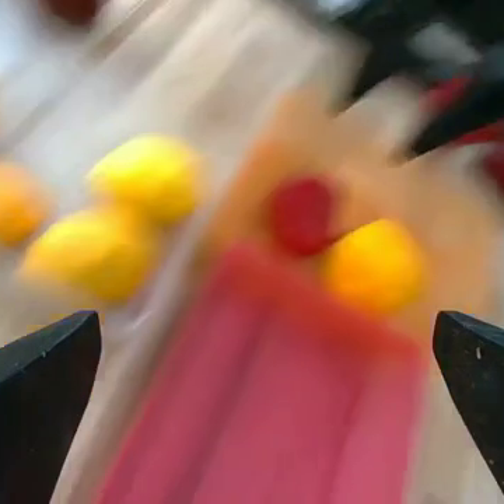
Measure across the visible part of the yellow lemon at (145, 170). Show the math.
Actual span ≈ 7.8 cm
Opposite edges: (109, 152), (198, 197)
Span in the image = √((198 - 109)² + (197 - 152)²) = 100 px
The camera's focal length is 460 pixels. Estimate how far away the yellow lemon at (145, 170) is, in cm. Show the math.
Distance = focal length · actual span / span in the image = 460 · 7.8 / 100 = 35.9 cm
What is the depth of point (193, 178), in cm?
36.8
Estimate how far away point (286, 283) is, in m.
0.359
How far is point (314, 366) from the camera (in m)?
0.397
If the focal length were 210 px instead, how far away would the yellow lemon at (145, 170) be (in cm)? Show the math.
Distance = focal length · actual span / span in the image = 210 · 7.8 / 100 = 16.4 cm
